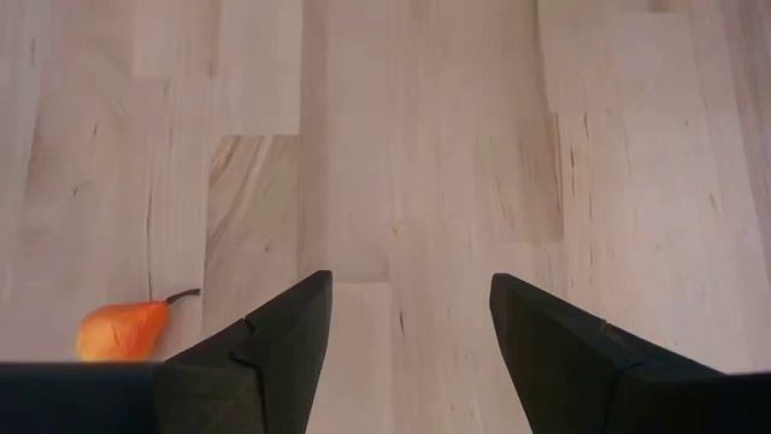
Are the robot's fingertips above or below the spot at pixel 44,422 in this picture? above
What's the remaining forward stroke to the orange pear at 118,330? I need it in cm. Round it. 4
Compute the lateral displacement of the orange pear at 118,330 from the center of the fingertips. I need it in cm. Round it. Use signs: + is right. -12
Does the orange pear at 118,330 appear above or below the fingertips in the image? below
